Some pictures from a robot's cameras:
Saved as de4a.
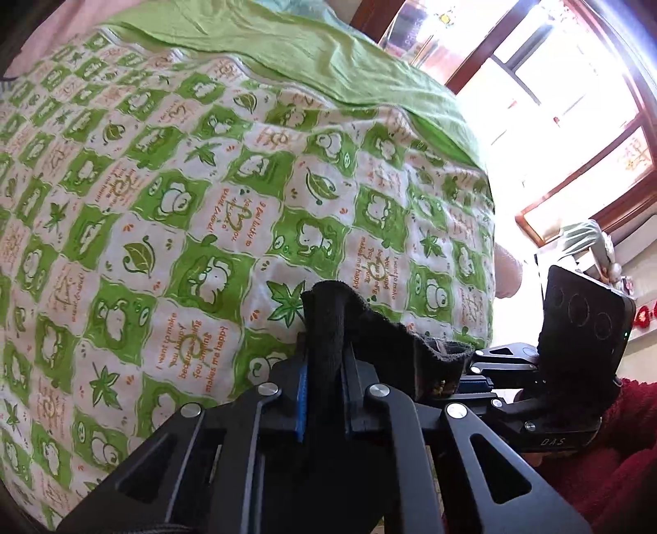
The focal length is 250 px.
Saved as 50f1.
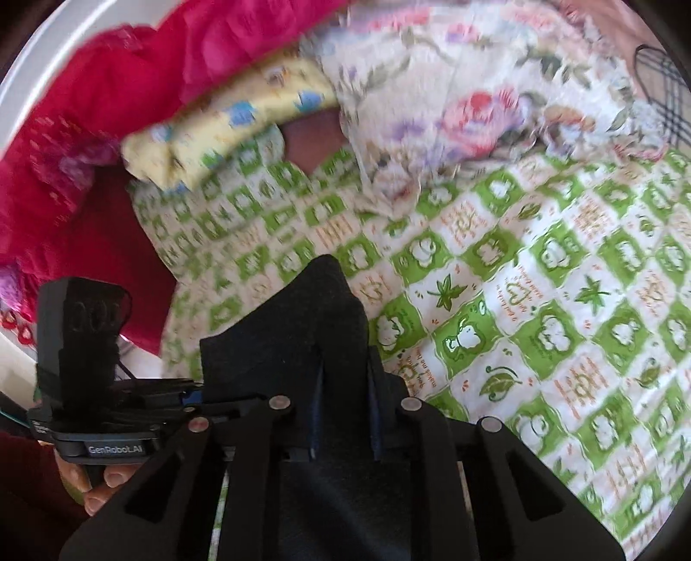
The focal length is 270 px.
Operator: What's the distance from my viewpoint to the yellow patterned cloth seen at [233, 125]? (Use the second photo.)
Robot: Approx. 23.9 cm.
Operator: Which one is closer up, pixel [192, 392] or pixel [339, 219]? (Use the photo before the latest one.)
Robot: Pixel [192, 392].
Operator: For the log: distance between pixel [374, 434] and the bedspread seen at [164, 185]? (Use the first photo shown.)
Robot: Approx. 17.4 cm.
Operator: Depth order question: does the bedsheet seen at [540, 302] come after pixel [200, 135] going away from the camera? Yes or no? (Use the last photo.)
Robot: No.
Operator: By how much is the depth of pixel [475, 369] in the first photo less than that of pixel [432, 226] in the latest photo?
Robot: 6.4 cm.
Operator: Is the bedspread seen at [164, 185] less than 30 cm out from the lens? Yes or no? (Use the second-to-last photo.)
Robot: Yes.
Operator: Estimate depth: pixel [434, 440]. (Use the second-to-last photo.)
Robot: Approx. 6.3 cm.
